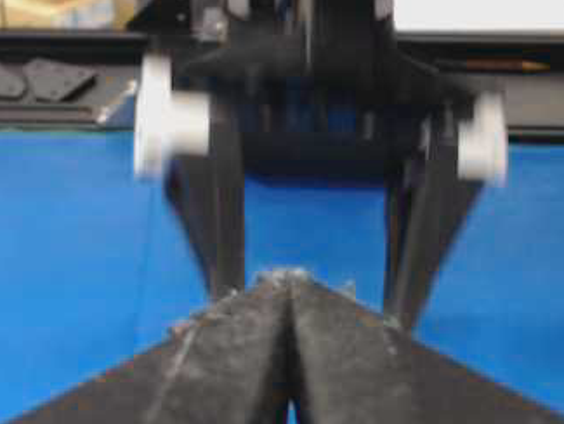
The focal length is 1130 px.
The picture puts the spot at x=54, y=54 at a depth of 37.1 in.
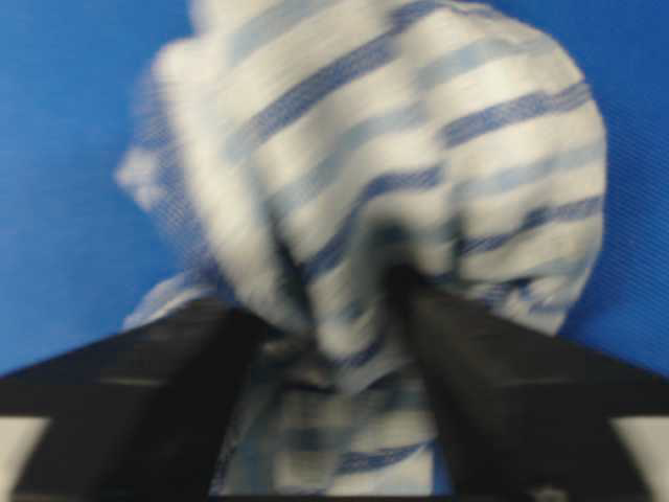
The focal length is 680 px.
The picture puts the spot at x=620, y=173 at a depth of 6.4 in.
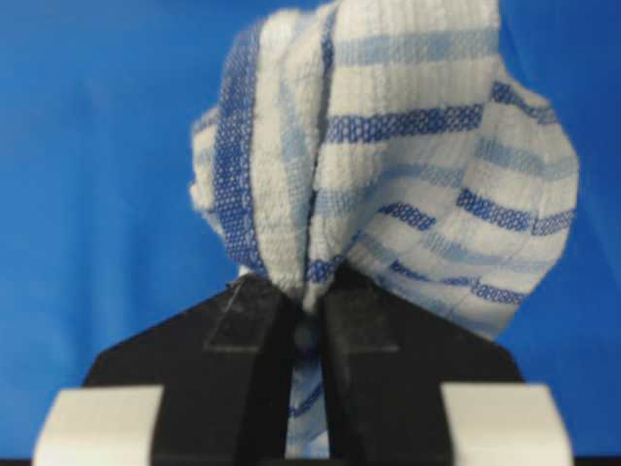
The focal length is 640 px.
The picture puts the spot at x=168, y=24 at a depth of 18.1 in.
